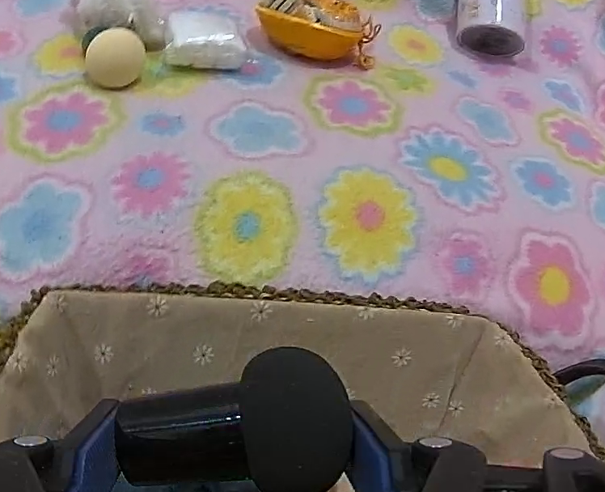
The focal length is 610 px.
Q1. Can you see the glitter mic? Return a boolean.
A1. false

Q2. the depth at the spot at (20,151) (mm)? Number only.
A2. 301

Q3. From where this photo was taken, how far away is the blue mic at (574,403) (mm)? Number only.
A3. not in frame

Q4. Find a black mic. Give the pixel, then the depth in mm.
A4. (233,434), 132 mm

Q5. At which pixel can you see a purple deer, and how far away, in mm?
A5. no purple deer in view

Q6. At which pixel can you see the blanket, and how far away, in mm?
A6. (87,199), 284 mm

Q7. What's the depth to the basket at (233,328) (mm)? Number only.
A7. 274

